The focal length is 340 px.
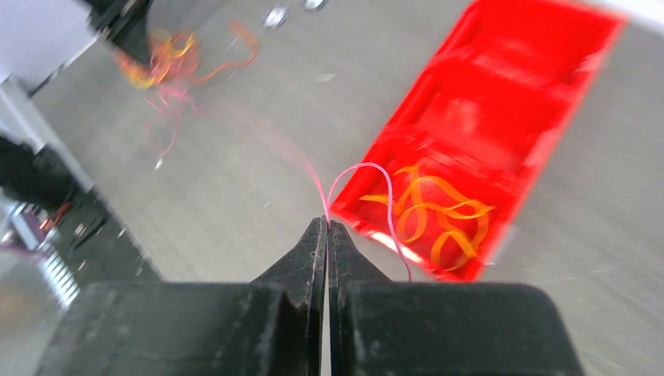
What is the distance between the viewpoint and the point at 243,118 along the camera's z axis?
52.7 cm

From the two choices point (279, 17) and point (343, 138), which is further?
point (279, 17)

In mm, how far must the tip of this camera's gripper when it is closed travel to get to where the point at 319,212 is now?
309

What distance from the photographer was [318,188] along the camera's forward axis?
0.468 meters

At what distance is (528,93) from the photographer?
37.9 cm

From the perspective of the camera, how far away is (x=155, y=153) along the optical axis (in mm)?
537

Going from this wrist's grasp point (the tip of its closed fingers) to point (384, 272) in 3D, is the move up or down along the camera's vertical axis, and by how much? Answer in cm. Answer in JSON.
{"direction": "down", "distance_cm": 8.6}

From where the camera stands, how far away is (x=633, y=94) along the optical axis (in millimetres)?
433

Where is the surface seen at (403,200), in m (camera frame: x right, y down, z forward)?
(0.089, 0.015, 0.435)

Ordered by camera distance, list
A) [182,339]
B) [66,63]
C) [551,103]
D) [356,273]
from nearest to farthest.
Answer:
[182,339] → [356,273] → [551,103] → [66,63]

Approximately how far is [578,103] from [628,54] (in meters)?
0.100

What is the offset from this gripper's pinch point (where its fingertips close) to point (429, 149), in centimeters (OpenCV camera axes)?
(10.9, -6.1, 22.7)

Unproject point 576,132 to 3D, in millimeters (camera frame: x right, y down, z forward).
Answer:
(312, -72, 431)

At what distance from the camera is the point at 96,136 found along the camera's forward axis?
1.870 feet

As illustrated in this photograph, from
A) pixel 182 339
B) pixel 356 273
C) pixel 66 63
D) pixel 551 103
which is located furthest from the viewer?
pixel 66 63

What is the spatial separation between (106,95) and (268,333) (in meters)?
0.711

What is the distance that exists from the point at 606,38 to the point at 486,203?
0.755 ft

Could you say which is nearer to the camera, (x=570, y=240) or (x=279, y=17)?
(x=570, y=240)

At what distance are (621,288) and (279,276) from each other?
17.53 inches

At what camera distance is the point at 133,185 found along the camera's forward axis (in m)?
0.525

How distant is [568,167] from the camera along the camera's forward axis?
419 mm

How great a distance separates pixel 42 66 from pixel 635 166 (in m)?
1.008

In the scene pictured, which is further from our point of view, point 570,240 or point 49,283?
point 49,283

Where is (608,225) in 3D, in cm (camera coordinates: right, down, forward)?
(32.0, 4.2, 39.1)

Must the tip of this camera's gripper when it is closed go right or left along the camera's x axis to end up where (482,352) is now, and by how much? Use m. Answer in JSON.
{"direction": "right", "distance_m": 0.017}

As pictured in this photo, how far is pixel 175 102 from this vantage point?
1.844 ft

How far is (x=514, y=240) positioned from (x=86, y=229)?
0.600m
